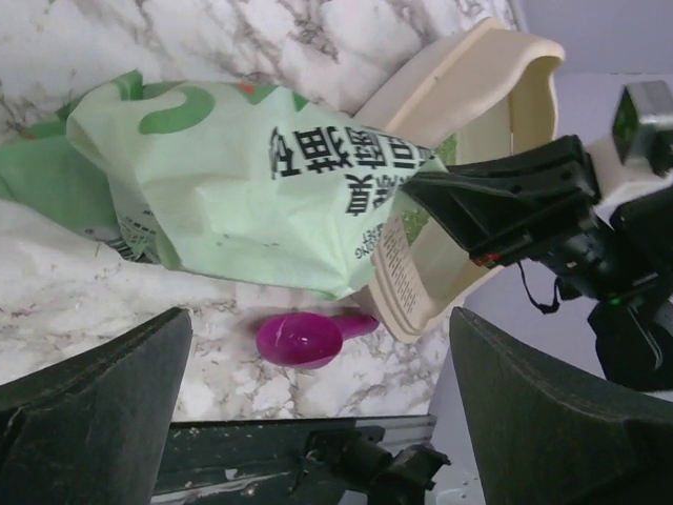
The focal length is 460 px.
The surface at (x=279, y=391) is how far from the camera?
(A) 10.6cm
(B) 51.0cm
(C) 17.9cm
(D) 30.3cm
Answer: B
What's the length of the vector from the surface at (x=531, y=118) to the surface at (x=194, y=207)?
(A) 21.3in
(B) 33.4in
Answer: A
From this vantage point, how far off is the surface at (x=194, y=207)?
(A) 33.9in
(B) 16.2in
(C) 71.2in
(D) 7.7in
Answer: D
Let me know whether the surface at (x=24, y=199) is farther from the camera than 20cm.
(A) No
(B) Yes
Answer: B
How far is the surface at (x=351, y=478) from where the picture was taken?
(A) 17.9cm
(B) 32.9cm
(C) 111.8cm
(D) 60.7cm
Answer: D
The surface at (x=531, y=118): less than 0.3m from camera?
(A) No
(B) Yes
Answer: A
